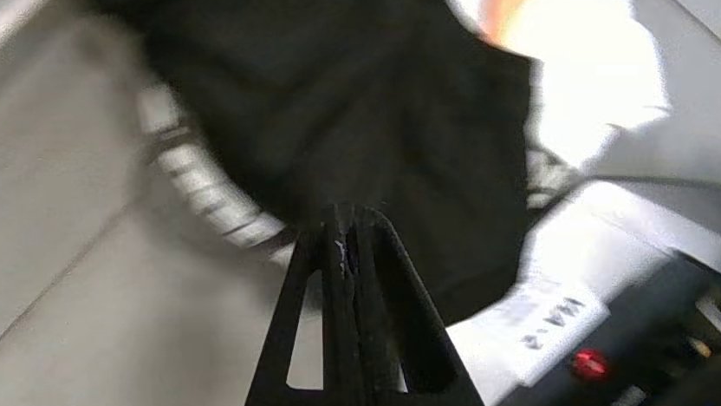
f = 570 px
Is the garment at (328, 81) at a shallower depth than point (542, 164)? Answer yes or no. Yes
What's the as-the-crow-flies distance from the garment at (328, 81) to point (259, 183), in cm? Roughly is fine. 8 centimetres
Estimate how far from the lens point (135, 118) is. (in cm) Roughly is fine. 75 centimetres
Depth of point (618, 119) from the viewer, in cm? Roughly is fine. 45 centimetres
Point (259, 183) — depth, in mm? 394 millimetres
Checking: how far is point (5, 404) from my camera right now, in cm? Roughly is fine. 69 centimetres
